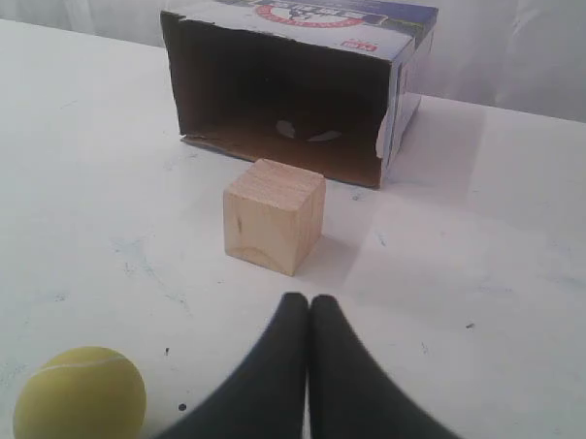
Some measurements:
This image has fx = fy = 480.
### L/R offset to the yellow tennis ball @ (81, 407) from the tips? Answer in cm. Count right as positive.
-10.0

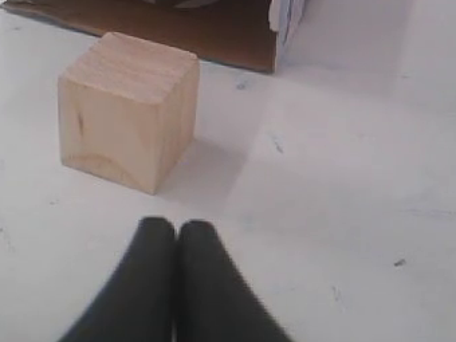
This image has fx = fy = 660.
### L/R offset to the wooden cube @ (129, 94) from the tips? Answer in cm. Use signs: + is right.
-2.1

